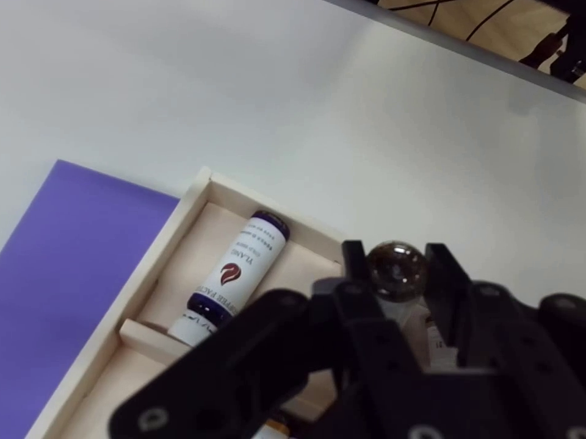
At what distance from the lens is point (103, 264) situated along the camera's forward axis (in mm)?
233

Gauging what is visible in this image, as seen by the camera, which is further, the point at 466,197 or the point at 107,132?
the point at 466,197

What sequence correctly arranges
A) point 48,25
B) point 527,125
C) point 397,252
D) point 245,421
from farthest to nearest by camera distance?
1. point 527,125
2. point 48,25
3. point 397,252
4. point 245,421

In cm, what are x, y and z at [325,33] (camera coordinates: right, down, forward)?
(2.6, -14.6, 35.1)

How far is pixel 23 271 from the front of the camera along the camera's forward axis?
222 mm

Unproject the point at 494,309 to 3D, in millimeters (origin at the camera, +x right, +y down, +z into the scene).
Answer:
(53, 24, 115)

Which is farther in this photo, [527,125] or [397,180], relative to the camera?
[527,125]

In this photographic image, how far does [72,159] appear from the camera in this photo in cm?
25.3

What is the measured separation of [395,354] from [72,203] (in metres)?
0.207

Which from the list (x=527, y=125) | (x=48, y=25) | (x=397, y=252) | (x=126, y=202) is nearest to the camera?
(x=397, y=252)

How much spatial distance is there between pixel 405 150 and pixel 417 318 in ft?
0.415

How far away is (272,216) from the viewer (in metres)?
0.241

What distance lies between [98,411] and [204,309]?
6.2cm

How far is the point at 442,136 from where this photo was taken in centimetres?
33.6

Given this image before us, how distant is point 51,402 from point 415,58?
1.113 ft

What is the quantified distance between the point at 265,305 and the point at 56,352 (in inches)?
5.63

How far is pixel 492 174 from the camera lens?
1.091 ft

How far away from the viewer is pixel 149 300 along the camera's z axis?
22.7 cm

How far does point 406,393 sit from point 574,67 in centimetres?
49.4

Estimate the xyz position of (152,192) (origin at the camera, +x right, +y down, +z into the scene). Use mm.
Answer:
(-79, -15, 256)

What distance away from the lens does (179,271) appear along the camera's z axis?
23.7cm

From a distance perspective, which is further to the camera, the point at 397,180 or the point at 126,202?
the point at 397,180

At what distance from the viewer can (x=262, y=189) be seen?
275mm
